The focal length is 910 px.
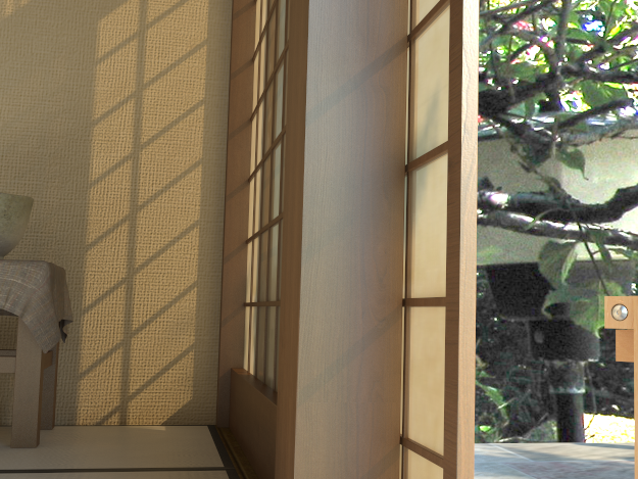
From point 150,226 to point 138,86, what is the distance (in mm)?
572

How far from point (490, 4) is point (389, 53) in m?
6.99

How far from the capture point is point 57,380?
11.7 ft

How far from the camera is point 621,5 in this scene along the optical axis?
7637mm

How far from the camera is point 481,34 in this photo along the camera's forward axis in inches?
326

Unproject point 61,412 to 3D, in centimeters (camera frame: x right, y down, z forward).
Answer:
(-99, 67, 356)

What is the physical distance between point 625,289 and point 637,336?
6136mm

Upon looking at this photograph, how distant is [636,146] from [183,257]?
5.03 m

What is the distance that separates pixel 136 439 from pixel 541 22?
20.1ft

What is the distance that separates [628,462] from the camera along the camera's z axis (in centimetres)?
353

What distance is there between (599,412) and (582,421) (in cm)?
17

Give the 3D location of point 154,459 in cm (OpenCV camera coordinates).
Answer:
(-49, 65, 274)

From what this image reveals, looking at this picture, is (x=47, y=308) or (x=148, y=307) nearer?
(x=47, y=308)

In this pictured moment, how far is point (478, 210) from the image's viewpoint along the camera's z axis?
26.8 feet

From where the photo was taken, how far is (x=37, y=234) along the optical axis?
3.59 metres

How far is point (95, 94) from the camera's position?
12.0ft

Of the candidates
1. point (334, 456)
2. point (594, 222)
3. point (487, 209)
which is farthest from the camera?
point (487, 209)

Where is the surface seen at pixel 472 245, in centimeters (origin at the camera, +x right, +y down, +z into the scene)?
(23, 1, 135)

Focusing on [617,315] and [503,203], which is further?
[503,203]

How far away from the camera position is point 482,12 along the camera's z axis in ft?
27.2

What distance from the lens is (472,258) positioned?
1.35 m

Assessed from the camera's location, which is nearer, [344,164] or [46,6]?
[344,164]

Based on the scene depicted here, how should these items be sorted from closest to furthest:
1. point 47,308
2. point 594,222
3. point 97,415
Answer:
point 47,308, point 97,415, point 594,222
